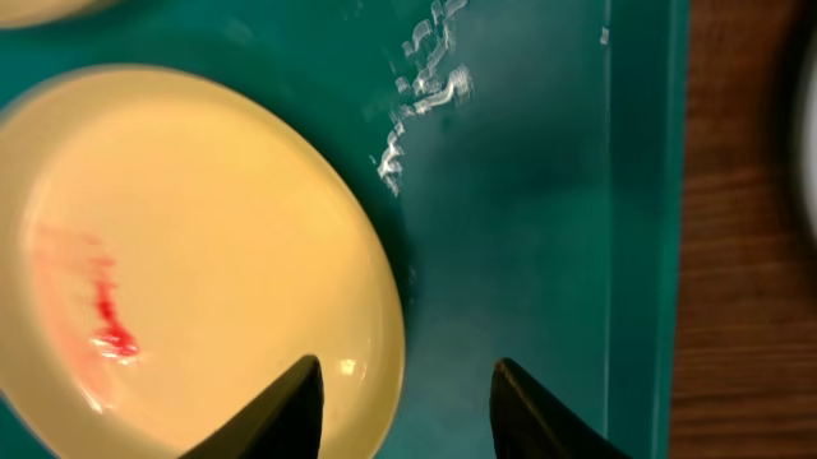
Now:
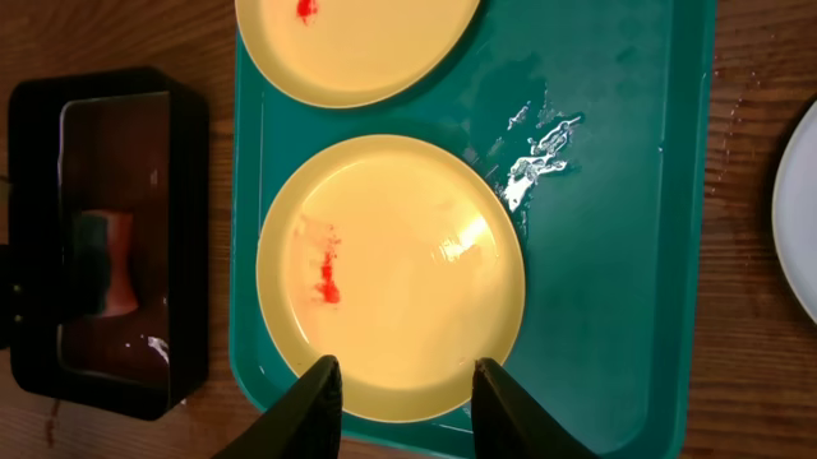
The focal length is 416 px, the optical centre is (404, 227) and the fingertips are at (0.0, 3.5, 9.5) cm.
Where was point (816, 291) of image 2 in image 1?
out of view
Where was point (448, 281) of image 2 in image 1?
[295, 279]
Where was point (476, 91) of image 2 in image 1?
out of view
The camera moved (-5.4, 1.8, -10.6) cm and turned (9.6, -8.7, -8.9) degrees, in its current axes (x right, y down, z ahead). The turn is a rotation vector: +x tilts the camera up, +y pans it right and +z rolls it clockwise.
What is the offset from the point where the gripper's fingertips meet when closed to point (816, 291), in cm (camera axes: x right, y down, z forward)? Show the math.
In image 1: out of view, so can't triangulate
Estimated depth ~ 20.6 cm
Right of the camera ~ 20.6 cm
Down from the camera ~ 3.2 cm
Offset = (right, down, depth) - fingertips = (20.6, 3.2, 20.6) - (0.0, 3.5, 9.5) = (20.6, -0.3, 11.1) cm
Between the fingers? no
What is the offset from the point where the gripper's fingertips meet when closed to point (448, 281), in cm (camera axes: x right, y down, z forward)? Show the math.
In image 1: (295, 279)
Lens distortion: small
With the camera's turn undone = (295, 279) rotated by (-9.6, 8.7, 8.9) degrees = (346, 336)
Disparity in x = 346 - 448 = -102 px
Pixels from centre = 346 - 404 = -58 px
Depth = (focal length * move right - pixels from centre * move ahead) / disparity = (416 * (-5.4) - (-58) * (-10.6)) / (-102) = (-2246.4 - 614.8) / (-102) = -2861.2 / (-102) = 28.1 cm
Right of the camera = (x - centre x) * depth / focal length = (448 - 404) * 28.1 / 416 = 3.0 cm
Down from the camera = (y - centre y) * depth / focal length = (281 - 227) * 28.1 / 416 = 3.6 cm
Offset = (right, down, depth) - fingertips = (3.0, 3.6, 28.1) - (0.0, 3.5, 9.5) = (3.0, 0.1, 18.6) cm
Between the fingers? no
